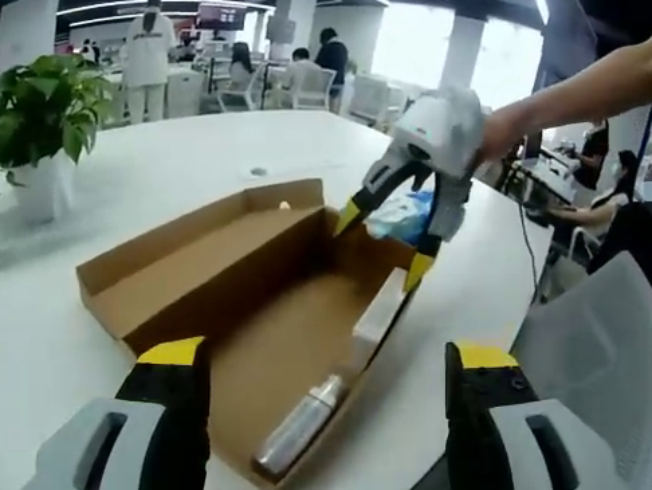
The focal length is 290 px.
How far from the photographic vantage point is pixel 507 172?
95.0 cm

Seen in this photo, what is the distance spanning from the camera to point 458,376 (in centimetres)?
8.7

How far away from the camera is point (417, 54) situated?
14.000 ft

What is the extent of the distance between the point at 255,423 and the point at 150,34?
280.1 centimetres

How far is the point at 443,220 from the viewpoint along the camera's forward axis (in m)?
0.262

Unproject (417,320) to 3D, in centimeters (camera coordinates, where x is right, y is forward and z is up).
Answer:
(12.3, 35.9, -10.2)

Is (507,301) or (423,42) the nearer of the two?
(507,301)

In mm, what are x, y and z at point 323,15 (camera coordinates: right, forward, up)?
(-21, 5148, 5427)

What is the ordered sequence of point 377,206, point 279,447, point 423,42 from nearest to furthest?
point 279,447 < point 377,206 < point 423,42

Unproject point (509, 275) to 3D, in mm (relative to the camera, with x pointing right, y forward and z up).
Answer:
(358, 472, -66)

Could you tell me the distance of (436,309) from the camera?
14.92 inches

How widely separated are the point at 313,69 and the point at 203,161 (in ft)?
8.445

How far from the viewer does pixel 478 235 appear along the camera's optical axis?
57.2cm

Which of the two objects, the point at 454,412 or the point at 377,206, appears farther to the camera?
the point at 377,206

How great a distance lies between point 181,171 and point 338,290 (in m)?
0.452

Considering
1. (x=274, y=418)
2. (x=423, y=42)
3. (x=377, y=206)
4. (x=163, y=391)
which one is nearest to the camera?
(x=163, y=391)

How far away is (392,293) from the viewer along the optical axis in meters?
0.299

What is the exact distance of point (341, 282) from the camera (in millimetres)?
389

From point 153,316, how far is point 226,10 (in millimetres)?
3644

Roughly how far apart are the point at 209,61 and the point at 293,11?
149.57 inches

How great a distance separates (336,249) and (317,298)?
75mm

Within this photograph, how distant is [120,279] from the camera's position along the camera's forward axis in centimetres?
28.0
